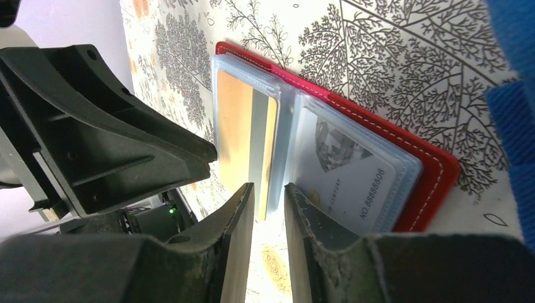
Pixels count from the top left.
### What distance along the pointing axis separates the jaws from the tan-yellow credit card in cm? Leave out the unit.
3.6

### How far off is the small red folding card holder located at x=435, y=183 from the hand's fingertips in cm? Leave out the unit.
8.2

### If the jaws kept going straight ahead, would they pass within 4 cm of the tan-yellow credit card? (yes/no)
yes

